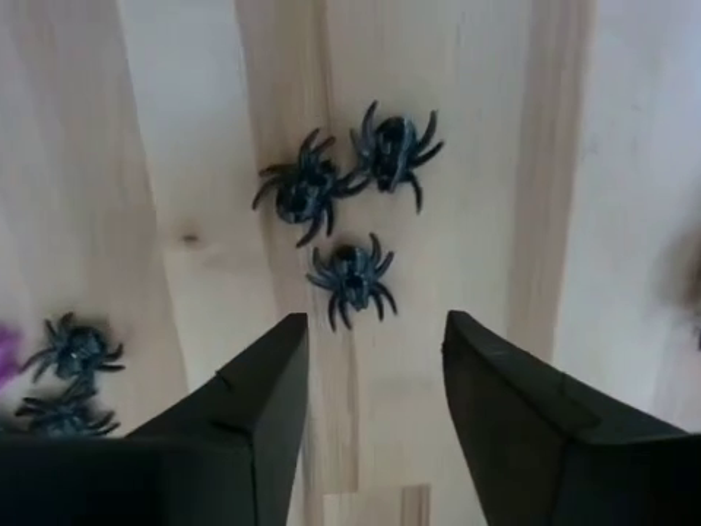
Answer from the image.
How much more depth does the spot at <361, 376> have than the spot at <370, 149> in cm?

2.7 centimetres

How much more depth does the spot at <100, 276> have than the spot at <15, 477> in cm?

11.3 centimetres

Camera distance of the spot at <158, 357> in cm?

15.8 centimetres

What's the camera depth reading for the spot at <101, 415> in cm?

16.2 centimetres

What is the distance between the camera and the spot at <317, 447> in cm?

17.6 centimetres

